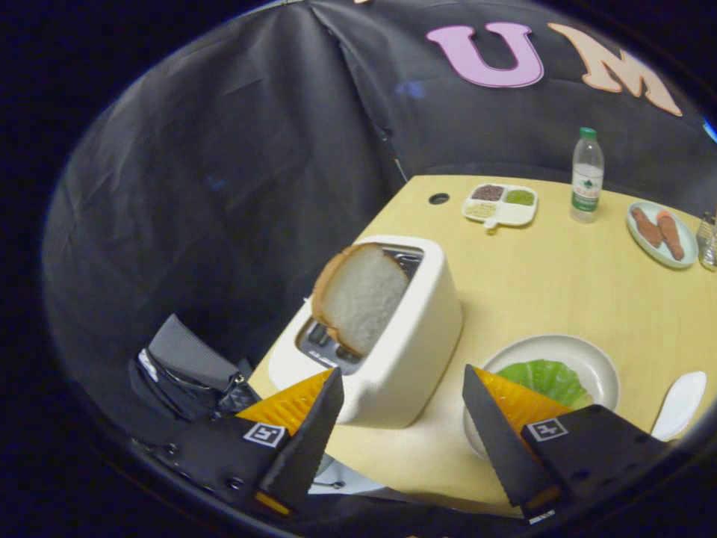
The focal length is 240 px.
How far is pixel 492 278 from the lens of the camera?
0.36 metres

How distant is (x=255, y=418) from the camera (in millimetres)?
80

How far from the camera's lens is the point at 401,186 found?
3.020ft

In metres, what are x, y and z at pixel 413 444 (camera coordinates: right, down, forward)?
(0.055, 0.253, 0.227)

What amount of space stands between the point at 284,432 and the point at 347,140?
33.61 inches

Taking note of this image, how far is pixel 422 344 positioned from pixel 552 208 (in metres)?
0.50

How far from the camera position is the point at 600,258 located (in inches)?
10.85

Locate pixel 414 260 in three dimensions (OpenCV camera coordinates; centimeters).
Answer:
(5.5, -1.0, 23.9)

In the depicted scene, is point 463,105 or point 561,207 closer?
point 561,207

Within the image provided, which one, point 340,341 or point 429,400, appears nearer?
point 340,341

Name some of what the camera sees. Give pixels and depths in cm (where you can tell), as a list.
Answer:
- green leaf (546, 379): 19.4 cm
- white plate (594, 359): 17.4 cm
- white toaster (400, 351): 17.6 cm
- water bottle (587, 176)
- wooden table (557, 285): 29.2 cm
- divided white dish (500, 205): 46.3 cm

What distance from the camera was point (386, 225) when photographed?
60.6cm

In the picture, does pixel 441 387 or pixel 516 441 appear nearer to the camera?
pixel 516 441

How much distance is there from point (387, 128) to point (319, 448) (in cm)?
95.2

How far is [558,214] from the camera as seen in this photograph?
0.40 metres

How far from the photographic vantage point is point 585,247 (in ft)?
1.01

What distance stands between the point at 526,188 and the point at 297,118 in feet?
2.35

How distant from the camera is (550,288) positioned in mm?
295
